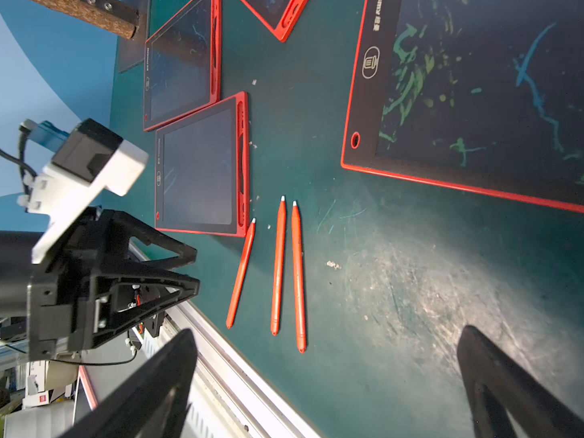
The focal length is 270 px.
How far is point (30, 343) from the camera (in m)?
0.182
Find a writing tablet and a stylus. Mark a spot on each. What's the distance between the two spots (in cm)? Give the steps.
Writing tablet: at (201, 145), depth ≈ 33.9 cm
Stylus: at (249, 235), depth ≈ 27.5 cm
Gap across the image ≈ 12.3 cm
Depth gap = 33.9 − 27.5 = 6.4 cm
Distance = √(gap across the image² + depth gap²) = √(12.3² + 6.4²) = 13.9 cm
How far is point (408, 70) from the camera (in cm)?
18.0
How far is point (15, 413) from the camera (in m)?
0.601
